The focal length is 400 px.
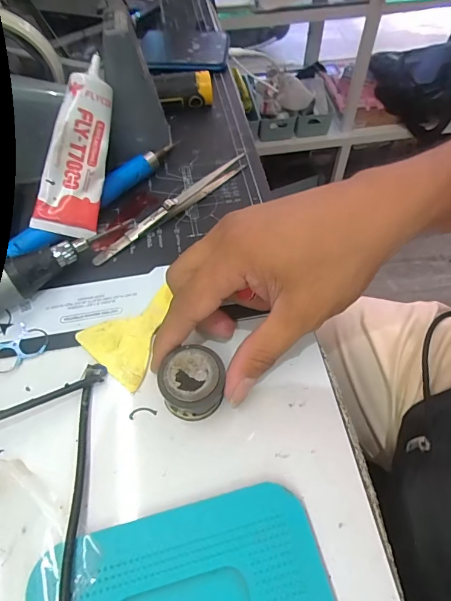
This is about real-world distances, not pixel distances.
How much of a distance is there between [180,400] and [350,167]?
4.056ft

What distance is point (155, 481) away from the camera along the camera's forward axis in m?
0.22

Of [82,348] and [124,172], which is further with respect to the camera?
[124,172]

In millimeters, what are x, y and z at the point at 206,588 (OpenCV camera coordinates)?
(-9, 136, 190)

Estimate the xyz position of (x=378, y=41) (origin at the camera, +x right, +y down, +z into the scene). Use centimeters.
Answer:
(76.4, -129.7, 201.3)

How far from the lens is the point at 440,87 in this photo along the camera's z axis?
108.6cm

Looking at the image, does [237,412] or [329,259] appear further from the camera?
[237,412]

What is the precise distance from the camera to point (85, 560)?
0.636ft

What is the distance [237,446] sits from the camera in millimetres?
229

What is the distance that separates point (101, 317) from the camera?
274 mm

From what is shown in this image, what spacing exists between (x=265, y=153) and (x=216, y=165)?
822mm

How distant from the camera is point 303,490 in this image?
21.5cm

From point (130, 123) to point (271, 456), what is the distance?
281mm

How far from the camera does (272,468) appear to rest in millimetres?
222

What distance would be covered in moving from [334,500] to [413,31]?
247.3 cm

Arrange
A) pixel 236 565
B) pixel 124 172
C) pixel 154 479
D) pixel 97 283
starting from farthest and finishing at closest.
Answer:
1. pixel 124 172
2. pixel 97 283
3. pixel 154 479
4. pixel 236 565

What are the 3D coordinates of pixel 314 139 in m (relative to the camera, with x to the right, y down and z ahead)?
(0.246, -0.443, 1.109)

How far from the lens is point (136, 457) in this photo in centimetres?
22.8

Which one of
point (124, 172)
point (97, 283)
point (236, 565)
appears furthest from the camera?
point (124, 172)

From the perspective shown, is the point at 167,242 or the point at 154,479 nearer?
the point at 154,479

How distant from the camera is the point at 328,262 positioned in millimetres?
205

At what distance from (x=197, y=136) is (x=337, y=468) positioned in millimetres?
305

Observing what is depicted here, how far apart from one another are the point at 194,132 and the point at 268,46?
167.7 centimetres
